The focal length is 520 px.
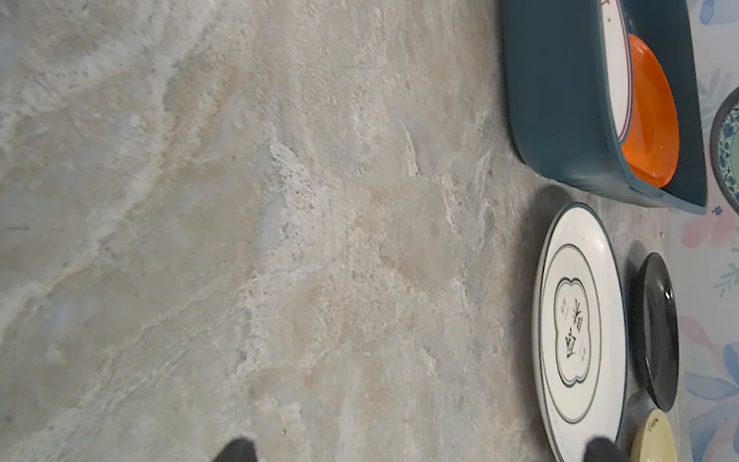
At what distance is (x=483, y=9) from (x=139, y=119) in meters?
0.23

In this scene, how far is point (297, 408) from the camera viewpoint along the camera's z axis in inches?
7.68

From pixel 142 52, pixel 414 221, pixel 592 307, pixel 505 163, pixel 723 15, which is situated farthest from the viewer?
pixel 723 15

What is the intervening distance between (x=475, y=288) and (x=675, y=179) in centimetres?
37.4

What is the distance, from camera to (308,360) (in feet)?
0.65

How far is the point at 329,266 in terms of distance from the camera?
0.683 ft

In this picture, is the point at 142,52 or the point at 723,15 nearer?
the point at 142,52

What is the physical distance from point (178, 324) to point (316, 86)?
0.10 metres

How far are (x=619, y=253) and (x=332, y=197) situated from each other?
38.8 cm

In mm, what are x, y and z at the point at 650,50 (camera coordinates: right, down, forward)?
(325, -194, 547)

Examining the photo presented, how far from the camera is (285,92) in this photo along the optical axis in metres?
0.19

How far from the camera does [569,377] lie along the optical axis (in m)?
0.37

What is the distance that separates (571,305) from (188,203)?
0.30 meters

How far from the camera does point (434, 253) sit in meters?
0.26

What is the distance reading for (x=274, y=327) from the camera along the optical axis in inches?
7.41

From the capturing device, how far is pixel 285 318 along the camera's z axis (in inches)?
7.55

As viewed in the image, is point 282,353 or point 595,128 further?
point 595,128

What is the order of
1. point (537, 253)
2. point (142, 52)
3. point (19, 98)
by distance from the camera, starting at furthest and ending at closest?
point (537, 253)
point (142, 52)
point (19, 98)

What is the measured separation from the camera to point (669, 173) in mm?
506

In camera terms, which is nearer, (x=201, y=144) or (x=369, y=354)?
(x=201, y=144)

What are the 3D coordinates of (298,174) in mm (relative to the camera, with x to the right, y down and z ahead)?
(-26, -21, 198)

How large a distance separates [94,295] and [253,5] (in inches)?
4.06

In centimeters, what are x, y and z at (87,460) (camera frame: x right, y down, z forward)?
(-6.9, 5.2, 14.5)
